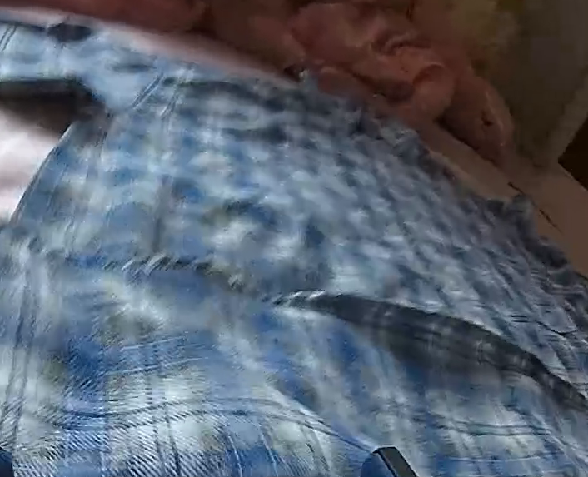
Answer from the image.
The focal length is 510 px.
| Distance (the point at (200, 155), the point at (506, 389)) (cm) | 26.4 |
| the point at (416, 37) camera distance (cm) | 92.7 |
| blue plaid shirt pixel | (269, 340) |
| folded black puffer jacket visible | False |
